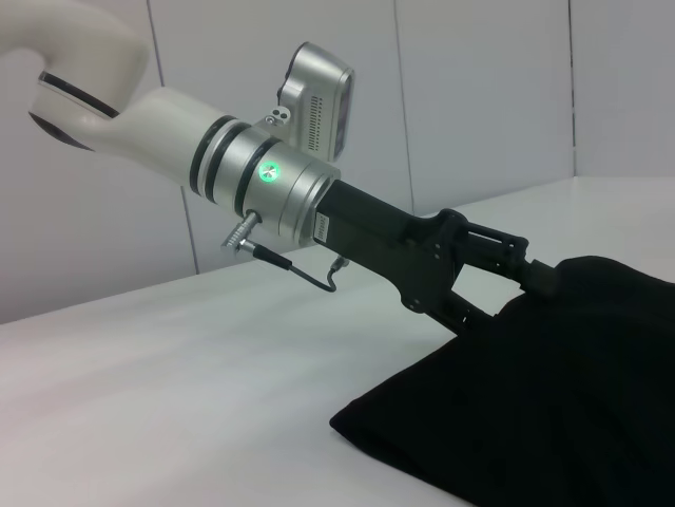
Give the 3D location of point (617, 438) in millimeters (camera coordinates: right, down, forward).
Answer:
(139, 93, 327)

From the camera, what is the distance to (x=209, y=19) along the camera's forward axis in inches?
33.94

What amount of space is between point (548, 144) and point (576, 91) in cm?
10.9

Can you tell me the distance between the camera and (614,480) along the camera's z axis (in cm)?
29.5

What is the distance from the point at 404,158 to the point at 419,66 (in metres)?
0.15

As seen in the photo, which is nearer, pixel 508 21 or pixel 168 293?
pixel 168 293

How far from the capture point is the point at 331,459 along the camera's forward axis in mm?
350

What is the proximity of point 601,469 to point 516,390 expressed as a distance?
81 mm

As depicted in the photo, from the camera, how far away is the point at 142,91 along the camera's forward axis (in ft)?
2.73

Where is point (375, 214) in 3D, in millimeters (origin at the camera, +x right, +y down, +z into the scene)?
(21, -26, 407)

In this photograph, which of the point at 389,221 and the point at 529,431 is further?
the point at 389,221

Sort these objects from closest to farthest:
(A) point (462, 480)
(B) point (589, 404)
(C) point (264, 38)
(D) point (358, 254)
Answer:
1. (A) point (462, 480)
2. (B) point (589, 404)
3. (D) point (358, 254)
4. (C) point (264, 38)

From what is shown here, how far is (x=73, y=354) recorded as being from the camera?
583mm

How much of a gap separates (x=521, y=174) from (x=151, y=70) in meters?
0.69

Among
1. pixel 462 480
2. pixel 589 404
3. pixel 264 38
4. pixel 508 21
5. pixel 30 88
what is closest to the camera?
pixel 462 480

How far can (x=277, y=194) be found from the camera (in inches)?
16.26

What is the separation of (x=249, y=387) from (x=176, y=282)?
0.38 metres

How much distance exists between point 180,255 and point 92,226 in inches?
4.70

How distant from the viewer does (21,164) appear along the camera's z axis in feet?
2.50

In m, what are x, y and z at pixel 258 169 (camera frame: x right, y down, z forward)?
(-0.055, -0.056, 0.415)

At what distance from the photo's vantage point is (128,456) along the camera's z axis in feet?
1.26

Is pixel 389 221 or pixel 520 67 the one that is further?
pixel 520 67

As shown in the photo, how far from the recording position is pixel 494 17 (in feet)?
3.64
